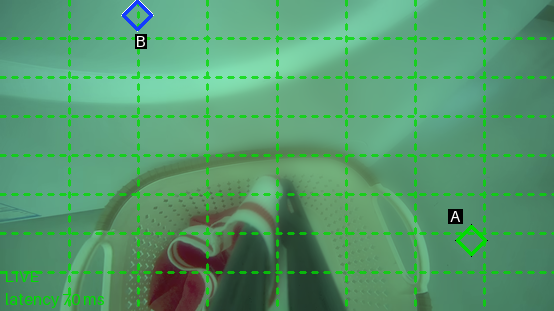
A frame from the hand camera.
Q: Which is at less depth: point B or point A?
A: Point B
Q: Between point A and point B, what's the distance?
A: 60.8 centimeters
